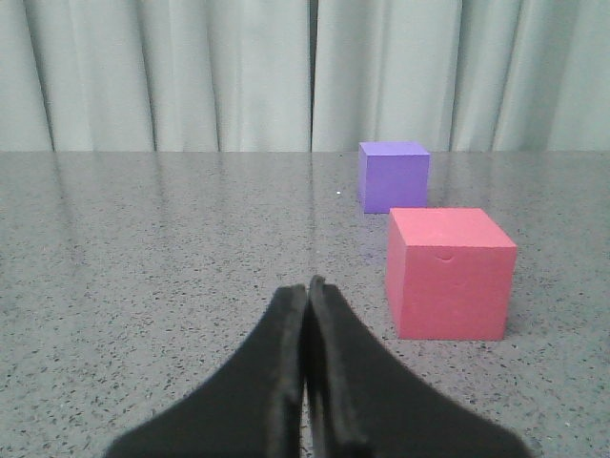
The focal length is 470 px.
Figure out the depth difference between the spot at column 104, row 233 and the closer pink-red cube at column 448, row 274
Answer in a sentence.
The gap is 166 mm.
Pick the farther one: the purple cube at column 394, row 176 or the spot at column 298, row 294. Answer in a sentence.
I think the purple cube at column 394, row 176.
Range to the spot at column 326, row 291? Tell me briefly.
Approximately 114 mm.
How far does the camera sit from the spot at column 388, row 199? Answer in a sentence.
I'd estimate 459 mm.
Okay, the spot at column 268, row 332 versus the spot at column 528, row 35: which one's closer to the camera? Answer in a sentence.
The spot at column 268, row 332 sits closer.
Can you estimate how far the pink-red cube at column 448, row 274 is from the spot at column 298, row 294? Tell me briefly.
Looks like 163 mm.
